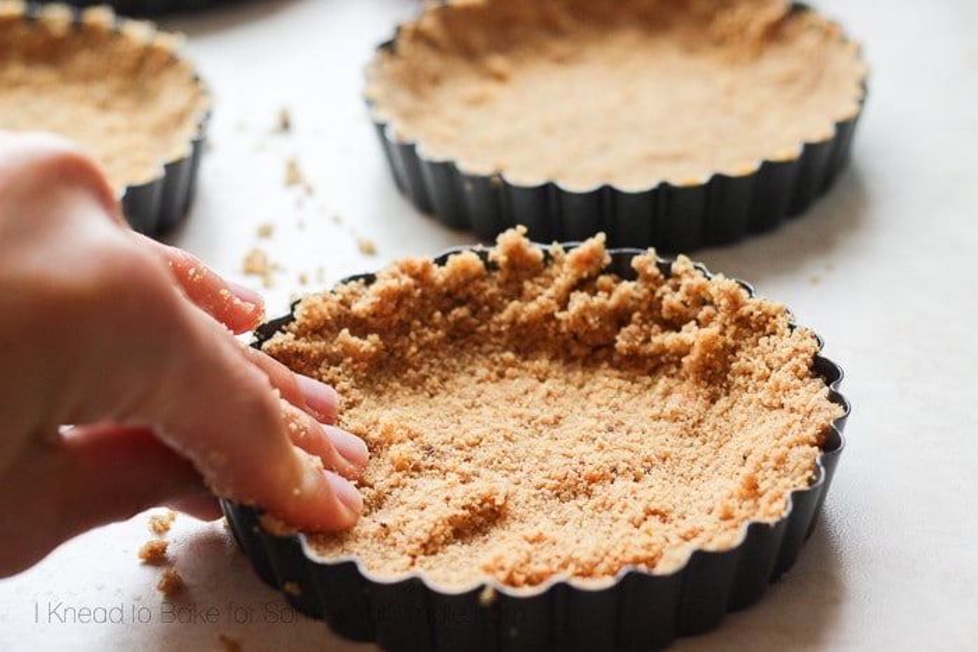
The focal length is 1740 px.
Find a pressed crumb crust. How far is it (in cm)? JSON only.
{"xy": [558, 411], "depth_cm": 33.1}
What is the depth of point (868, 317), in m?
0.369
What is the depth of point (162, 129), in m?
0.426
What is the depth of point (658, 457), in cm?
31.7
